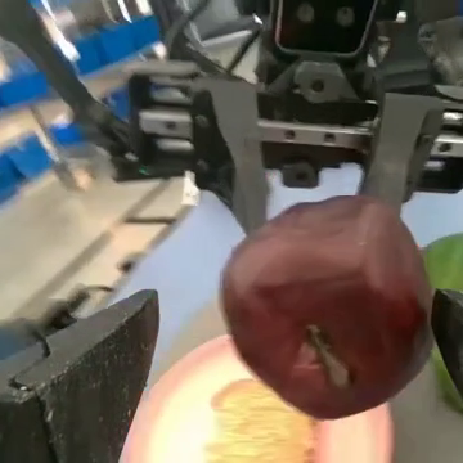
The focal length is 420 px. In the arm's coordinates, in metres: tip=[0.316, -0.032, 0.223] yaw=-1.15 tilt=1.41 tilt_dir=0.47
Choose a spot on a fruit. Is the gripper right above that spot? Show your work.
Fruit: pixel (329, 309)
Where the gripper would land: (293, 305)
Gap right in the image: about 0.009 m
Gap up in the image: about -0.006 m
Image right, in the arm's axes = (cos(yaw), sin(yaw)) = (cos(-1.15), sin(-1.15)) = (0.408, -0.913)
Image up, in the arm's axes = (-sin(yaw), cos(yaw)) = (0.913, 0.408)
Move = gap right * image right + gap up * image up = 0.009 * (0.408, -0.913) + (-0.006) * (0.913, 0.408) = (-0.002, -0.011) m
Target = tip + move = (0.316, -0.032) + (-0.002, -0.011) = (0.314, -0.043) m
Distance to move = sqrt((-0.002)^2 + (-0.011)^2) = 0.011 m
Lined up (within 0.02 m)? 0.011 < 0.02, so yes
